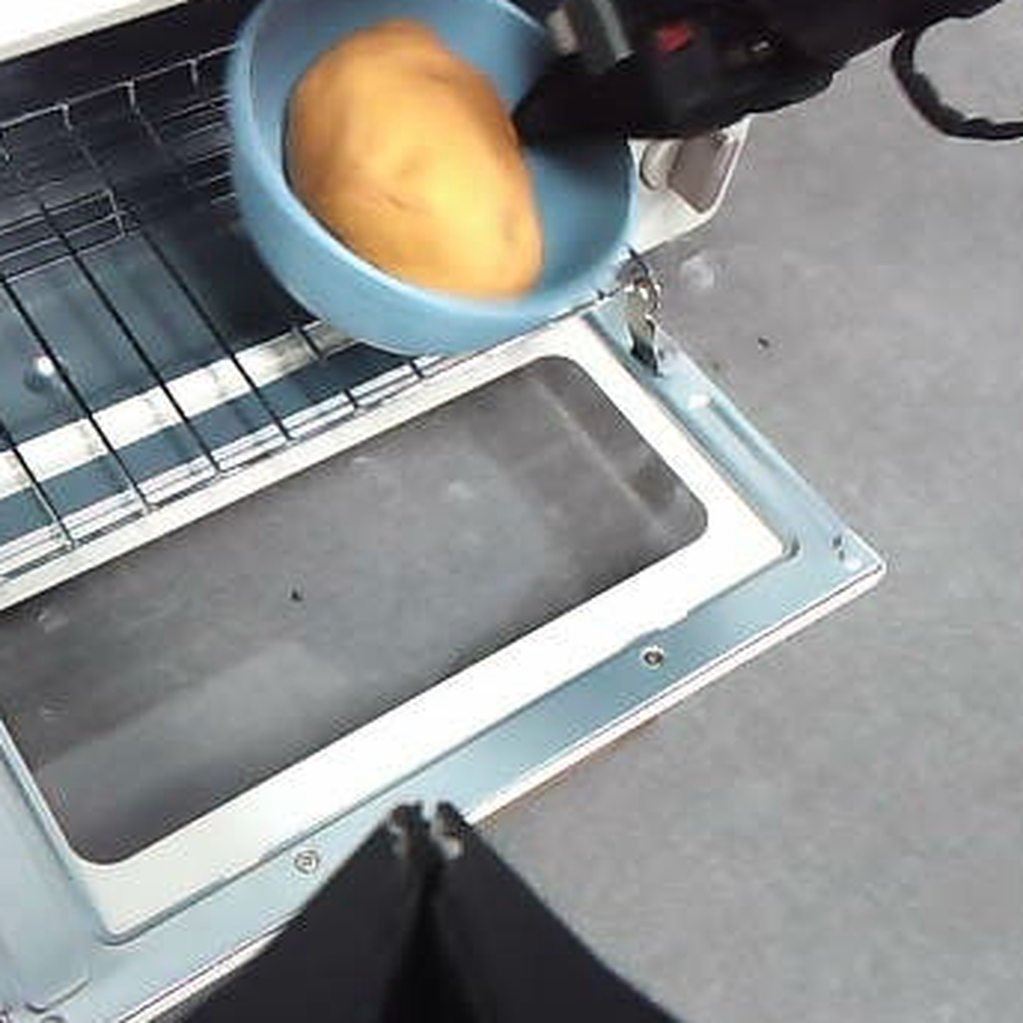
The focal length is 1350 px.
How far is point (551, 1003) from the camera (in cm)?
9.0
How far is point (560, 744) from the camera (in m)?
0.396
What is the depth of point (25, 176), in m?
0.506
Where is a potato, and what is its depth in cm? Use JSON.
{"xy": [414, 153], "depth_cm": 39.0}
